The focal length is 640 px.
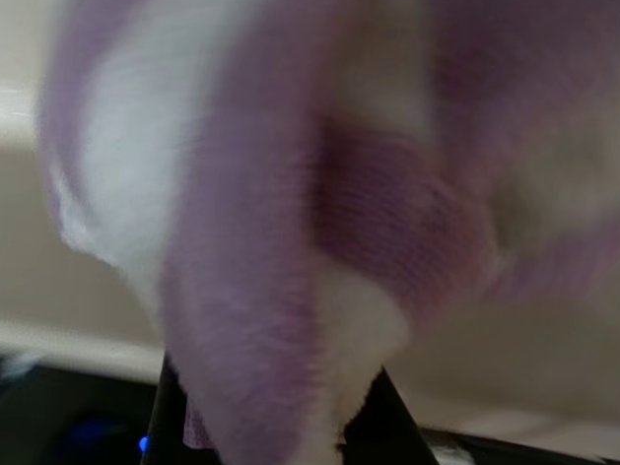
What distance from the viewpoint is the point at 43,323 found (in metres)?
0.270

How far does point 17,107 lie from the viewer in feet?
1.088

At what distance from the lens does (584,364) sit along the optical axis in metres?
0.255

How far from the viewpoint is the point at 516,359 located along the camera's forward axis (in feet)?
0.847

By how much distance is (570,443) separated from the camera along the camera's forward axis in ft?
0.785

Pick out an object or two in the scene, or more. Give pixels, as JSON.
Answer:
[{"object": "towel", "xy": [324, 164]}]
